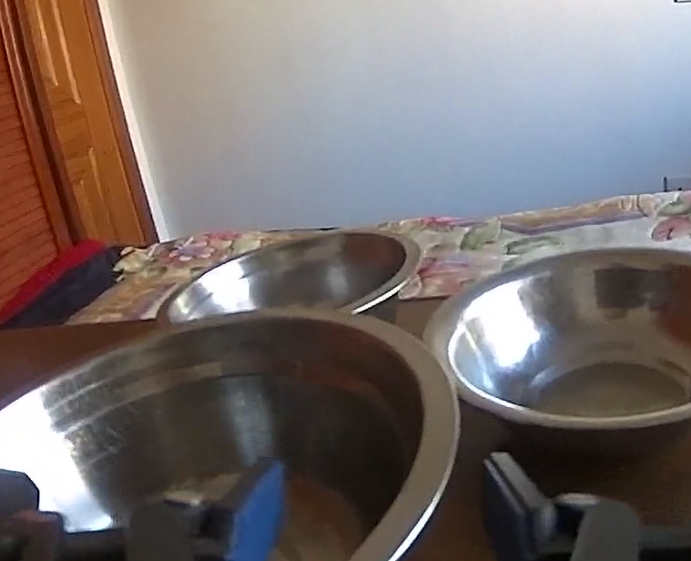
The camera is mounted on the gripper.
The large steel bowl located at [218, 426] sits 20 cm from the camera.
Given point [413, 331] and point [9, 93], the farther one from the lens is point [9, 93].
Seen from the camera, point [69, 235] lies at a depth of 135 cm.
The vector from point [531, 189] to the large steel bowl located at [218, 426] has a length of 187 cm.
Of point [163, 165] and point [531, 189], the camera is farther from point [163, 165].
The estimated depth of point [23, 455] from the camera is 18 cm.
